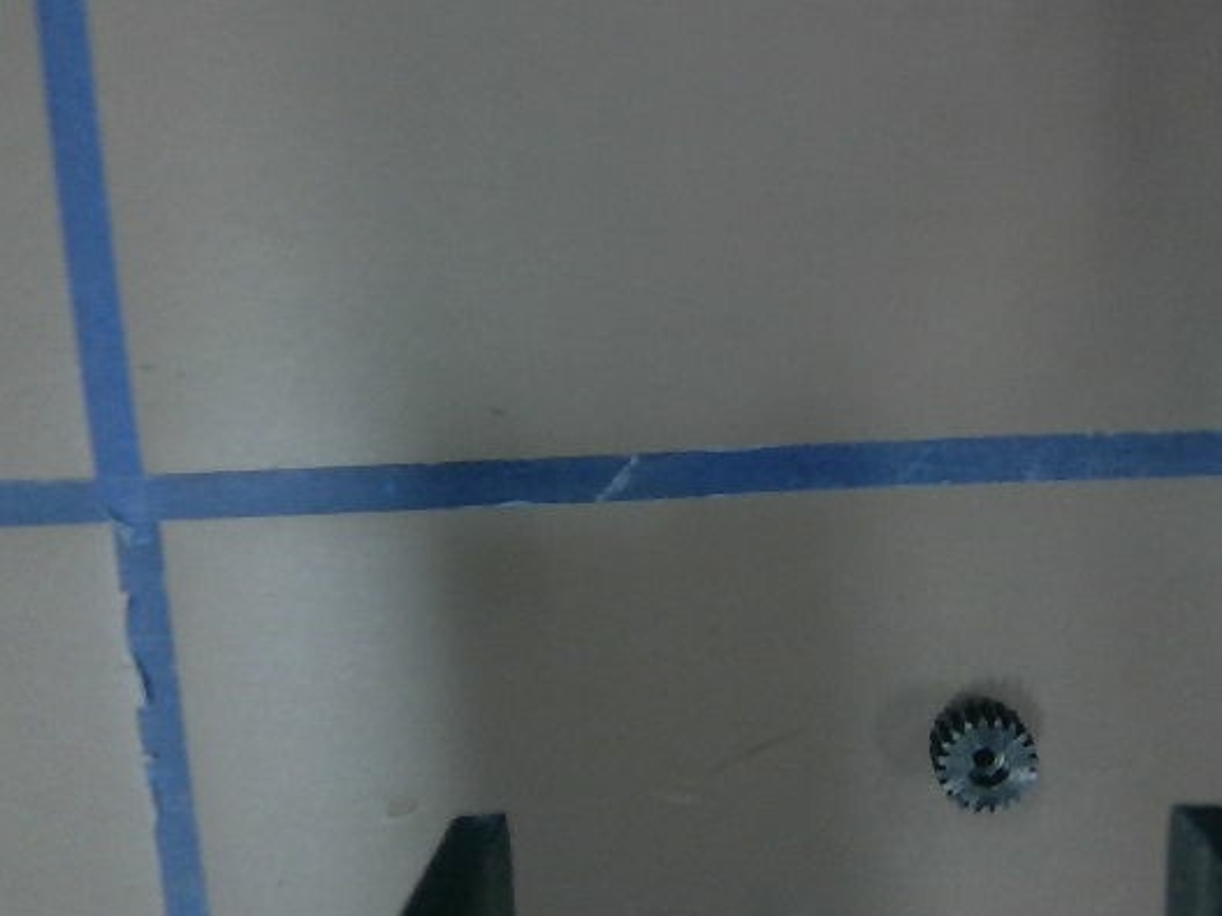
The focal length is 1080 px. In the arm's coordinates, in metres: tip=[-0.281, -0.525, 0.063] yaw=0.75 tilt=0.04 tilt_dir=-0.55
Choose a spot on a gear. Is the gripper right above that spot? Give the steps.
Gear: at (986, 761)
Spot straight below the gripper: (804, 661)
Error right in the image ≈ 0.040 m
Error up in the image ≈ -0.023 m
Image right, in the arm's axes = (cos(yaw), sin(yaw)) = (cos(0.75), sin(0.75)) = (0.732, 0.682)
Image up, in the arm's axes = (-sin(yaw), cos(yaw)) = (-0.682, 0.732)
Move = error right × image right + error up × image up = 0.040 × (0.732, 0.682) + (-0.023) × (-0.682, 0.732) = (0.045, 0.010) m
Goal = tip + move = (-0.281, -0.525) + (0.045, 0.010) = (-0.236, -0.515) m
Length of the move = √(0.045² + 0.010²) = 0.046 m
Lined up (within 0.02 m)? 0.046 ≥ 0.02, so no
